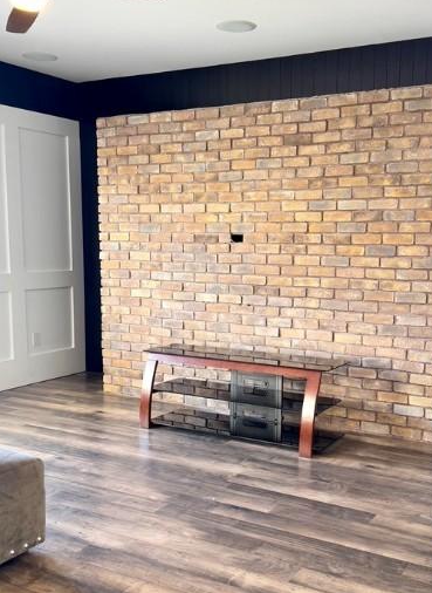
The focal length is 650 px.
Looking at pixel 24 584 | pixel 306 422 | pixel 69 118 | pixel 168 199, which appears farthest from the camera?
pixel 69 118

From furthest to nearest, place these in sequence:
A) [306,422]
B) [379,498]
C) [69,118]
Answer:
[69,118] → [306,422] → [379,498]

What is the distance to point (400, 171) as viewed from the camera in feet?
13.4

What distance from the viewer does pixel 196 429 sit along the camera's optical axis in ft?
14.2

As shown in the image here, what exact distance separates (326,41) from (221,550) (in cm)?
354

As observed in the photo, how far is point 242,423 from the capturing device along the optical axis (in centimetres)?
419

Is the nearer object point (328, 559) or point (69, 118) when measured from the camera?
point (328, 559)

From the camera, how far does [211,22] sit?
13.9ft

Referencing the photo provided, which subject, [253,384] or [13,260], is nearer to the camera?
[253,384]

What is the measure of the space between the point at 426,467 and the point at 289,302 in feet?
4.67

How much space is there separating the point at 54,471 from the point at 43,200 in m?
2.95

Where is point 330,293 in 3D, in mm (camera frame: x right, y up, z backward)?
(772, 18, -4367)

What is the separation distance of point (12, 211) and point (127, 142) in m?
1.19

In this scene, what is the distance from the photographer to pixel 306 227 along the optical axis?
14.5ft

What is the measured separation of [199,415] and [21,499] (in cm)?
213

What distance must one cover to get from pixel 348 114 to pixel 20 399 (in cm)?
328

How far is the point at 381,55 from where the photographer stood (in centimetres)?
470

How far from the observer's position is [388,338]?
419 centimetres

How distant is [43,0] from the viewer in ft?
9.15

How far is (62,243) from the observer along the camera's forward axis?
19.8ft

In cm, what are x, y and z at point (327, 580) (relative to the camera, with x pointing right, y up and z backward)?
(42, -108, -243)

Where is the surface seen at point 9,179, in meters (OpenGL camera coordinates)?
(-1.72, 0.97, -5.43)
